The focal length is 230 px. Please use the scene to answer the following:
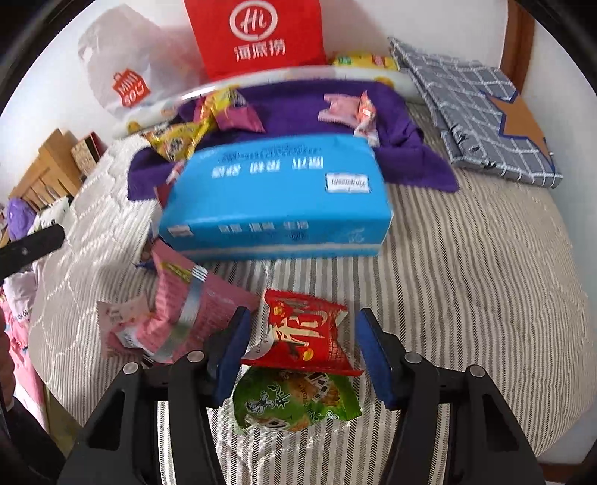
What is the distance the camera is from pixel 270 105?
11.93 inches

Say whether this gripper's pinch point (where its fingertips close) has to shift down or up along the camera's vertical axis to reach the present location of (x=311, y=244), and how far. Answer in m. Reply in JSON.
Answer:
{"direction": "up", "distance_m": 0.043}

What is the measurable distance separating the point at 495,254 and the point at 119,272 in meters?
0.380

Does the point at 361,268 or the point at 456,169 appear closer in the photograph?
the point at 361,268

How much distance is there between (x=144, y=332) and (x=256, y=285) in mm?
89

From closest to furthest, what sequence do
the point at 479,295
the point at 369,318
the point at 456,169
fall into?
1. the point at 369,318
2. the point at 479,295
3. the point at 456,169

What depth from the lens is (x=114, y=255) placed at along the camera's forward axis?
0.659 ft

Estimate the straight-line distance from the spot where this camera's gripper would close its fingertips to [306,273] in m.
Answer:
0.048

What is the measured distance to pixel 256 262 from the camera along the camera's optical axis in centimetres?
18.0

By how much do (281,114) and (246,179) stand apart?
206mm

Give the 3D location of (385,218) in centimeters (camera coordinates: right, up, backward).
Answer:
(4.7, 2.1, -12.6)

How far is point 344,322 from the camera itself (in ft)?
0.495

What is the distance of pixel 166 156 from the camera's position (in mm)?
225

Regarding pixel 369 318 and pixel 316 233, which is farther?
pixel 316 233

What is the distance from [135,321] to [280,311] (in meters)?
0.096

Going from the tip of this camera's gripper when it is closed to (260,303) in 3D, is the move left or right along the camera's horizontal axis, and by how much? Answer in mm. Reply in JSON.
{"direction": "left", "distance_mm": 32}

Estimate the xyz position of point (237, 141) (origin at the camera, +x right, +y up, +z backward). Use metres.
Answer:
(-0.084, 0.143, -0.260)

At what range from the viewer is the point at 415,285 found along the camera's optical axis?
0.159 m

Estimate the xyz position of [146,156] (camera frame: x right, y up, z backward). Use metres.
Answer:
(-0.204, 0.127, -0.228)

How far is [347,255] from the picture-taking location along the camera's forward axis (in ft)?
0.561

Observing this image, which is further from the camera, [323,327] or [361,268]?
[361,268]

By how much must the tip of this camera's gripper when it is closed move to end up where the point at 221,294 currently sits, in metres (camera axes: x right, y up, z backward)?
(-0.054, 0.010, -0.013)

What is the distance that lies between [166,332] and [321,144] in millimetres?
158

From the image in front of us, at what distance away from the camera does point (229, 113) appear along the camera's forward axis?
0.769 ft

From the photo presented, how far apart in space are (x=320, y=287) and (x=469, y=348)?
127mm

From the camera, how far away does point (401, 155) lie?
0.180m

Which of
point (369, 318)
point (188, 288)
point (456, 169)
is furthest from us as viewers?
point (456, 169)
